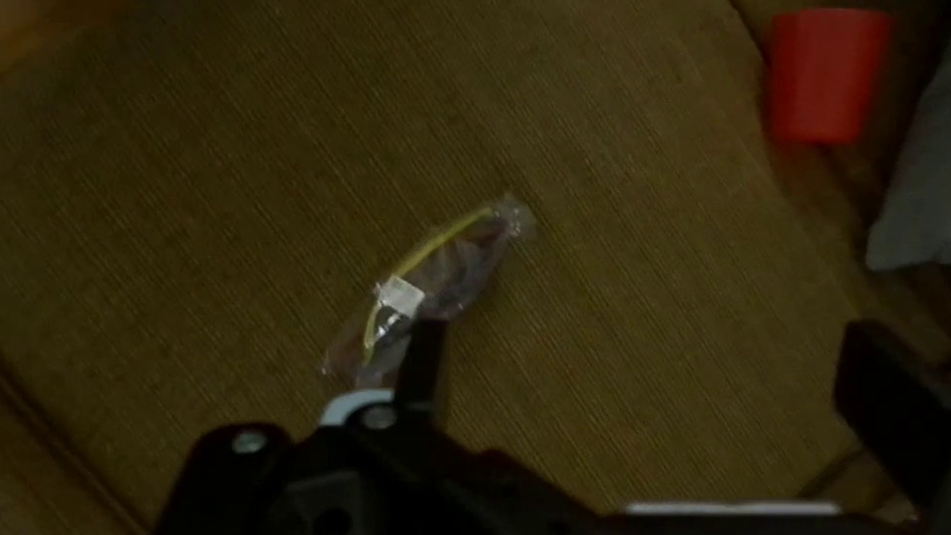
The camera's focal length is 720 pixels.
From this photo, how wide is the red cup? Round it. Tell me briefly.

Probably around 7 centimetres.

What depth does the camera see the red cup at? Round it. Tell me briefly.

Roughly 48 centimetres.

